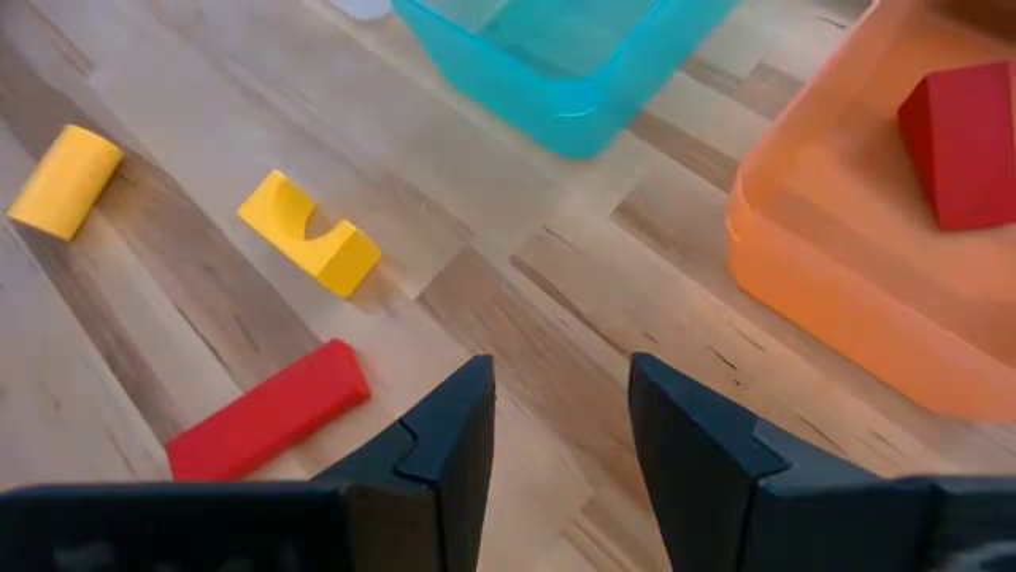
Question: Would the red block located at (961,135) have to move rightward in the image to sit directly above or below the yellow cylinder located at (64,180)?
Answer: no

Question: From the camera's view, can you rule out the red bar being to the left of the yellow cylinder located at (64,180)?
Answer: yes

Question: Suppose the red bar is dragged straight away from the red block located at (961,135). Which way does it move in the camera's view, right or left?
Answer: left

